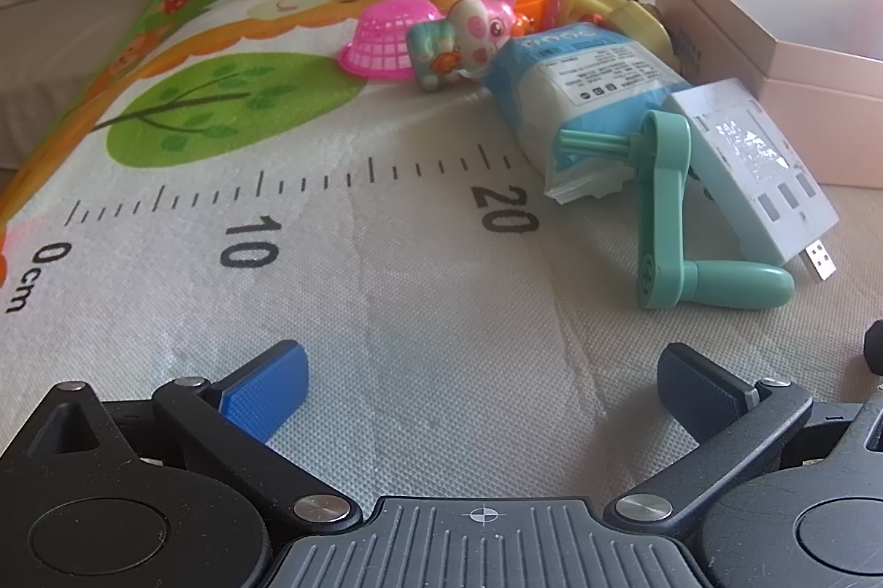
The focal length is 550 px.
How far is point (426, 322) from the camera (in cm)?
17.0
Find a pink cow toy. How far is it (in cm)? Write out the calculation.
Pixel: (470, 39)
Opposite edges: (410, 57), (517, 23)
Size in pixels = √((517 - 410)² + (57 - 23)²) = 112 px
Real size ≈ 6.0 cm
Distance = focal length · real size / size in pixels = 550 · 6.0 / 112 = 29.5 cm
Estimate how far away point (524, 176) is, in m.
0.235
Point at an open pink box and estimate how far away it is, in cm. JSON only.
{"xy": [882, 79], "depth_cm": 19.6}
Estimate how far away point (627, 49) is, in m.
0.232
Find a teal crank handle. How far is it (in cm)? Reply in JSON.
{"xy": [671, 211], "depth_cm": 17.0}
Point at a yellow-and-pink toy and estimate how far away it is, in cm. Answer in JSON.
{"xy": [619, 10], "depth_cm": 25.8}
